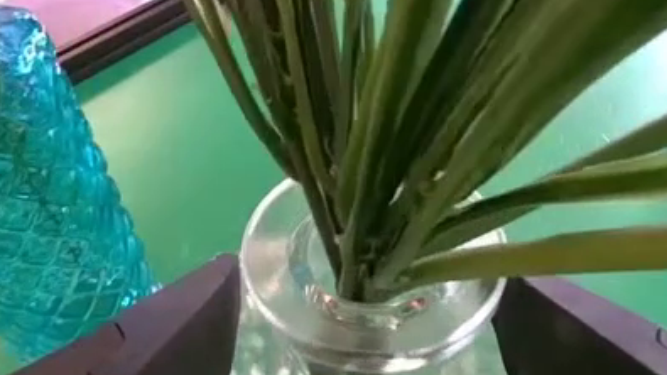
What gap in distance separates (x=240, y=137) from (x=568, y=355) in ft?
0.74

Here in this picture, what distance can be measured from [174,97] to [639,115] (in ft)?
0.81

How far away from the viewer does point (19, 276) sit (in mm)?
140

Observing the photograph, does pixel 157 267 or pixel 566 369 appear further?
pixel 157 267

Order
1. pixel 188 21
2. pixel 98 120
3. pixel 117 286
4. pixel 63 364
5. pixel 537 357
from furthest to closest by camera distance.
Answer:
pixel 188 21 → pixel 98 120 → pixel 117 286 → pixel 537 357 → pixel 63 364

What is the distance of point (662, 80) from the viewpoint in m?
0.29

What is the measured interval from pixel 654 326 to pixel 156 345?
6.6 centimetres

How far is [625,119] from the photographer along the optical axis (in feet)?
0.90

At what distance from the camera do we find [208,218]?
241mm

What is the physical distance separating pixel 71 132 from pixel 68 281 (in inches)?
1.65

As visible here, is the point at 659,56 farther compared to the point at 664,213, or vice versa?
the point at 659,56

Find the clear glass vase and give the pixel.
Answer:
(355, 358)

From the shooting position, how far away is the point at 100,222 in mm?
151

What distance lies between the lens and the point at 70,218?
14.1 centimetres

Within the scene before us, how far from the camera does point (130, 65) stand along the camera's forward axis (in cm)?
34.3

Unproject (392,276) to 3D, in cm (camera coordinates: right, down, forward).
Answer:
(1.0, 1.5, 9.5)

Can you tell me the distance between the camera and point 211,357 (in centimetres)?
8.8

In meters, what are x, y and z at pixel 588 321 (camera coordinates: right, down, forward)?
(0.035, 0.018, 0.076)
